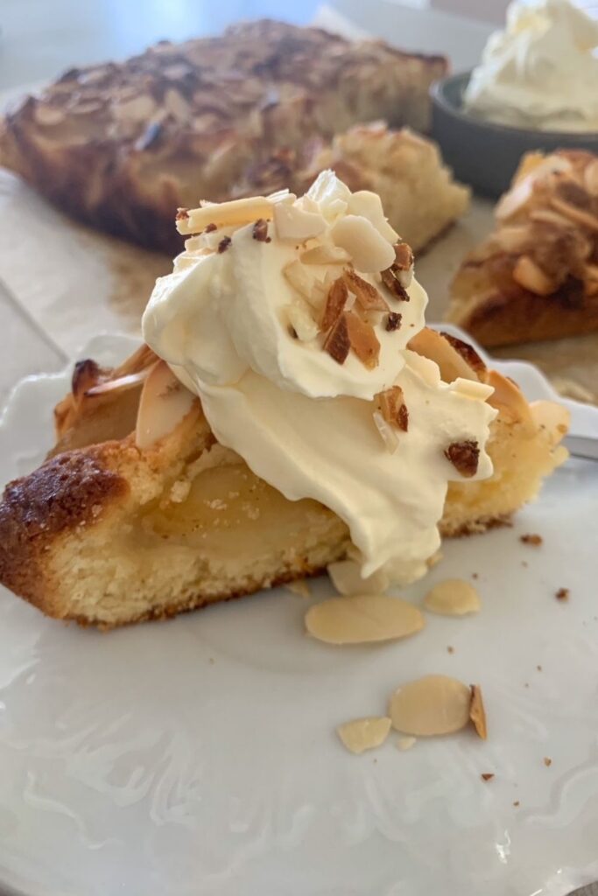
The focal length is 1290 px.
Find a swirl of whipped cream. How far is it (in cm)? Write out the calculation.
Pixel: (304, 380)
Edge pixels: (214, 208), (437, 549)
Apparent span = √((437 − 214)² + (549 − 208)²) = 407 px
Actual span ≈ 6.4 cm
Depth = focal length × actual span ÷ apparent span = 1290 × 6.4 ÷ 407 = 20.3 cm
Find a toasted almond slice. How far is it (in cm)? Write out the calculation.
Pixel: (363, 619)
Edge pixels: (305, 622), (423, 618)
Apparent span = √((423 − 305)² + (622 − 618)²) = 118 px
Actual span ≈ 1.9 cm
Depth = focal length × actual span ÷ apparent span = 1290 × 1.9 ÷ 118 = 20.8 cm
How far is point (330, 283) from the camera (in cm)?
19.6
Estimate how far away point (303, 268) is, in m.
0.194
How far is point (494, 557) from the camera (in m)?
0.225
